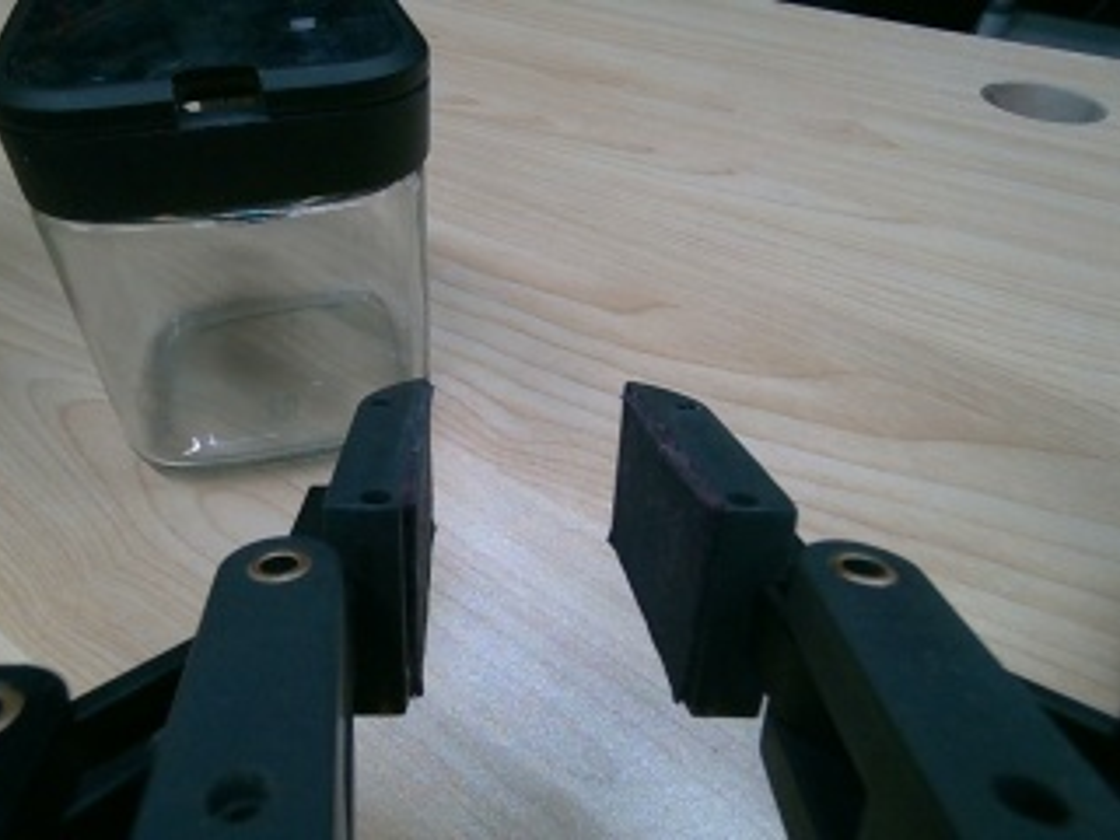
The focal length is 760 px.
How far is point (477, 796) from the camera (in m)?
0.12
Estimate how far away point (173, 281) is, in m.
0.14
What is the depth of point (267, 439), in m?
0.17
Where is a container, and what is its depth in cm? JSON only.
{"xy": [211, 124], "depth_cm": 11.9}
